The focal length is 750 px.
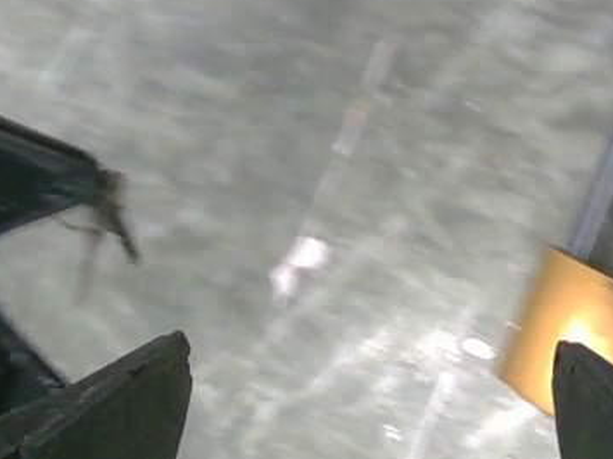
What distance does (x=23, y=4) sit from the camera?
16.90 inches

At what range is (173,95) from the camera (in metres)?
0.349

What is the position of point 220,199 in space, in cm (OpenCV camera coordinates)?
(-3.6, -1.3, 32.5)

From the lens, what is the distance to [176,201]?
1.123ft

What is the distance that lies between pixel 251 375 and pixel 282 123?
10.3 cm

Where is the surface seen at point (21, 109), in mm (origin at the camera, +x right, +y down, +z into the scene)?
(-151, -64, 425)

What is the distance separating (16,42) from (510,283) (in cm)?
31.8

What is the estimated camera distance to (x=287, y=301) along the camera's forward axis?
29.8cm

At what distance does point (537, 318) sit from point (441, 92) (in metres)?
0.088

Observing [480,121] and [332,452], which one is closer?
[480,121]

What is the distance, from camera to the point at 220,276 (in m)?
0.323

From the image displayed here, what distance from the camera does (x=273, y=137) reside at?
0.308 metres

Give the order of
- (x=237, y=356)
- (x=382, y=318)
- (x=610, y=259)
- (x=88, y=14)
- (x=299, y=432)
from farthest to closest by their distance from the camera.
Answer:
(x=88, y=14), (x=237, y=356), (x=299, y=432), (x=382, y=318), (x=610, y=259)

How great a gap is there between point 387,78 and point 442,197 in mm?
51

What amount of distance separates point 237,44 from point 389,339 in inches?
5.64

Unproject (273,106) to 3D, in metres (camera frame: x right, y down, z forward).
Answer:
(-0.012, -0.050, 0.309)

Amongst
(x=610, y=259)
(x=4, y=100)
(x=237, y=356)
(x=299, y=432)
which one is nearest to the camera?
(x=610, y=259)

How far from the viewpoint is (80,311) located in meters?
0.383

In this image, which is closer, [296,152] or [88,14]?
[296,152]

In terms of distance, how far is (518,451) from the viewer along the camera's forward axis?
23.3 centimetres

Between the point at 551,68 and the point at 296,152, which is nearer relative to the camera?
the point at 551,68

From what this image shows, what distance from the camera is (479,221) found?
0.812 feet

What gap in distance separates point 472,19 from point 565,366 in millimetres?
158
